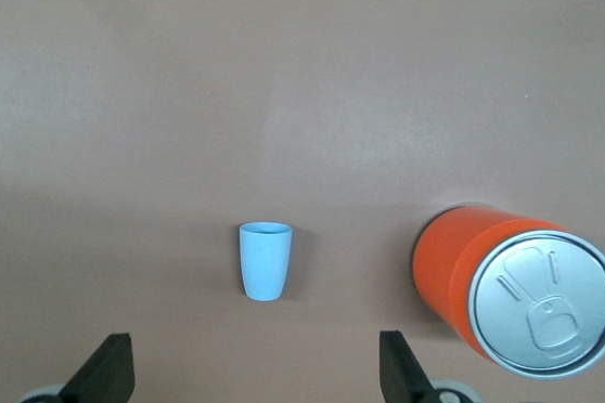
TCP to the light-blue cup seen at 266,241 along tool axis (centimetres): 43
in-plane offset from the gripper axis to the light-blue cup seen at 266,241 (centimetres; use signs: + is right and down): [-1, 7]
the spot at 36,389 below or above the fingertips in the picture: below
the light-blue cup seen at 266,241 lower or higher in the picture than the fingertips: higher
